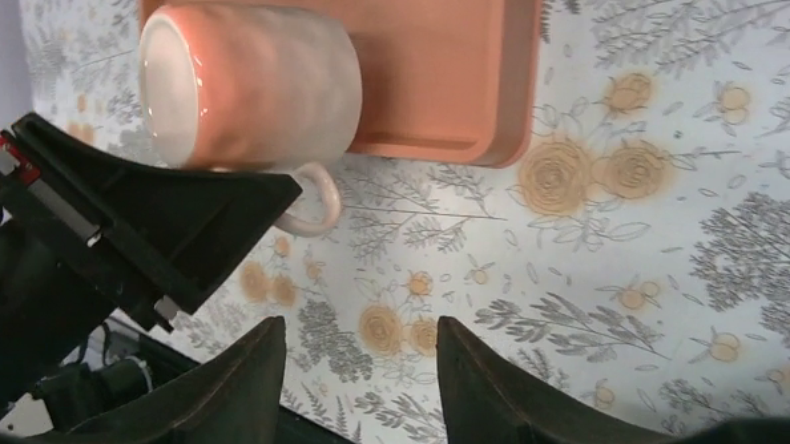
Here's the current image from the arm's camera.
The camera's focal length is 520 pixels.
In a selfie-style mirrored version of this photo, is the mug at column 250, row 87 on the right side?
yes
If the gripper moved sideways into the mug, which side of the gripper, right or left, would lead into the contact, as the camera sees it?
left
